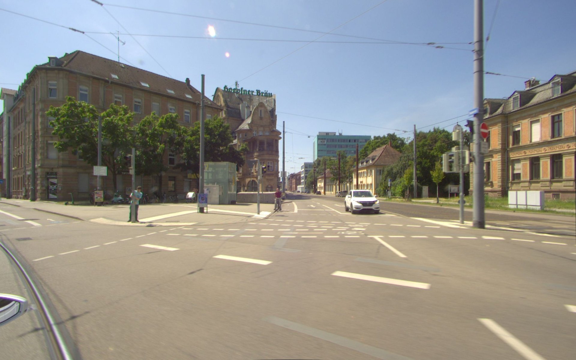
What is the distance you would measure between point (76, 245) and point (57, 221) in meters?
9.01

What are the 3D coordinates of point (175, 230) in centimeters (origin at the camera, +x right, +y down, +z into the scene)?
(-454, 176, 1184)

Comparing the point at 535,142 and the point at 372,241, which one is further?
the point at 535,142

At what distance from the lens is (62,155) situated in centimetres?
3564

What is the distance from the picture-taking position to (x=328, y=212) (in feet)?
73.4

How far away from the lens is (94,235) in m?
10.5

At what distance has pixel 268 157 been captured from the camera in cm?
5982

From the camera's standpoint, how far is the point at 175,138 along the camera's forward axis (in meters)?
43.3

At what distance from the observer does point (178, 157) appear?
4704 cm

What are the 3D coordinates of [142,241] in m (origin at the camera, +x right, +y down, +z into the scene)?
(-4.47, 1.66, 8.99)

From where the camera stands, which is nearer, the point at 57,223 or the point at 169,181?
the point at 57,223

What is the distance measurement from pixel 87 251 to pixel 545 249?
11.5 metres

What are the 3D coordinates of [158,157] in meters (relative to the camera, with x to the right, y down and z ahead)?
(-15.95, -3.37, 36.29)

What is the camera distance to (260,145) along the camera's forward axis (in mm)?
66405

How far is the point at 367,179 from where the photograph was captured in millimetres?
74118

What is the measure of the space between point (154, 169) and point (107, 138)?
663 cm

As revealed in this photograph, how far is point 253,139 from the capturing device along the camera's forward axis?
2422 inches

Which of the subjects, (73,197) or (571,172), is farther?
(73,197)

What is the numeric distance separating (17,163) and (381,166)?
7003cm

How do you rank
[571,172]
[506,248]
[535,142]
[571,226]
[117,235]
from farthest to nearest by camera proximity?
[535,142]
[571,172]
[571,226]
[117,235]
[506,248]

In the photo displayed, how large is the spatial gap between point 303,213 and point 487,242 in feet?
48.1

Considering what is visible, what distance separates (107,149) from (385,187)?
160 ft

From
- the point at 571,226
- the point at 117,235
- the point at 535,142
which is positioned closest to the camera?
the point at 117,235
